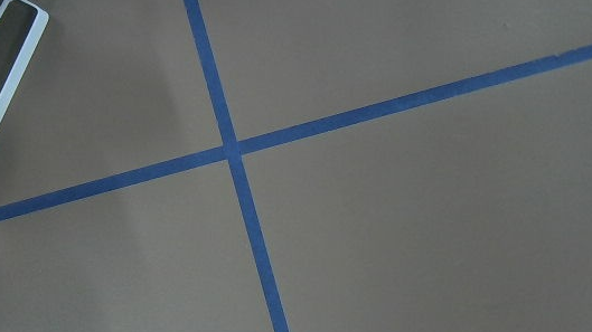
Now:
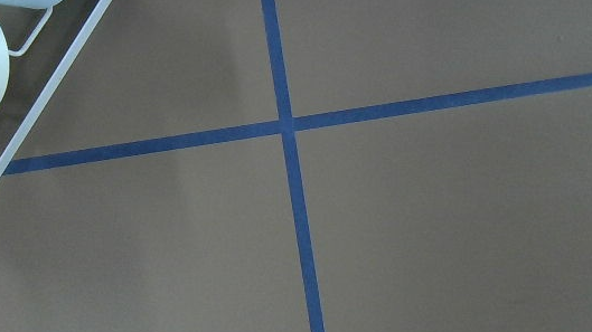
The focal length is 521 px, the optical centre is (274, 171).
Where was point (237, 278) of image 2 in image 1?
[200, 313]
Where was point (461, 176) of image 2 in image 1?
[419, 181]
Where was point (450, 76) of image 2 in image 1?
[395, 79]
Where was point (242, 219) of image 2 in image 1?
[197, 252]
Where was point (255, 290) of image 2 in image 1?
[220, 323]
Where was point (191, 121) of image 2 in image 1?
[134, 157]
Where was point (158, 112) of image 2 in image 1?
[98, 152]
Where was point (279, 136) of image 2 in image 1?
[225, 162]
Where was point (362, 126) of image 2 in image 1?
[309, 142]
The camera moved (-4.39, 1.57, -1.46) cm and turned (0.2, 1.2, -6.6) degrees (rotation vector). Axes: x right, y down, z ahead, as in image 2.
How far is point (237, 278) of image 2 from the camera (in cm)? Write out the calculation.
Same point in image 1: (200, 313)
Lens distortion: small
Without the rotation = (200, 313) rotated by (-0.2, -1.2, 6.6) degrees = (173, 305)
Disparity in x = 173 - 237 = -64 px
Pixels from centre = 173 - 274 = -101 px
Depth = (focal length * move right - pixels from centre * move ahead) / disparity = (521 * (-4.39) - (-101) * (-1.46)) / (-64) = (-2287.19 - 147.46) / (-64) = -2434.65 / (-64) = 38.0 cm
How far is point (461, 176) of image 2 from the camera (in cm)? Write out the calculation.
Same point in image 1: (419, 181)
Lens distortion: small
Without the rotation = (419, 181) rotated by (-0.2, -1.2, 6.6) degrees = (405, 199)
Disparity in x = 405 - 461 = -56 px
Pixels from centre = 405 - 274 = 131 px
Depth = (focal length * move right - pixels from centre * move ahead) / disparity = (521 * (-4.39) - 131 * (-1.46)) / (-56) = (-2287.19 - (-191.26)) / (-56) = -2095.93 / (-56) = 37.4 cm
